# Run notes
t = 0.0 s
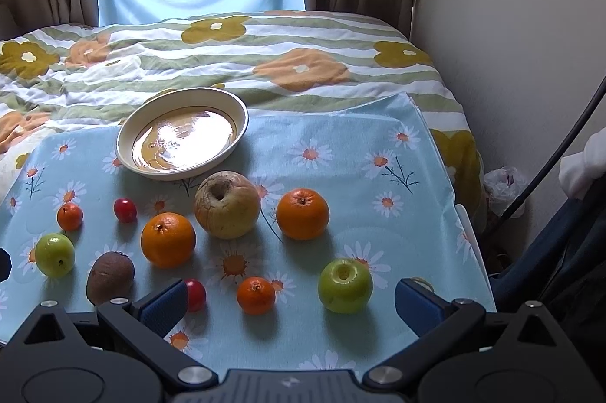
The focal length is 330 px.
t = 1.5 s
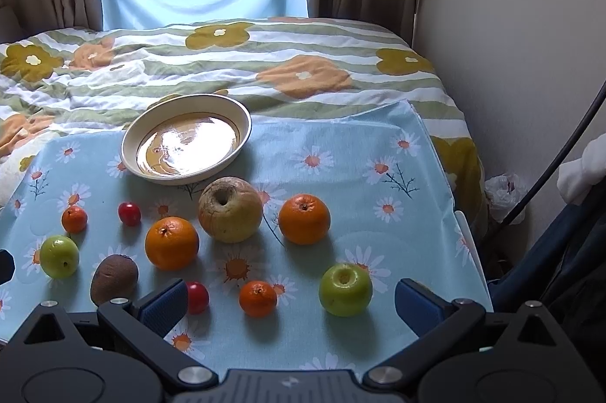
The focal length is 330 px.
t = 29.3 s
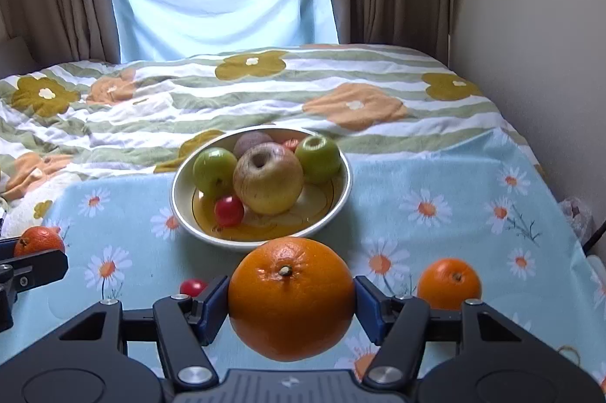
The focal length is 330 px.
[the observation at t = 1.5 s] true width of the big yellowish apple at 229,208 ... 0.069 metres
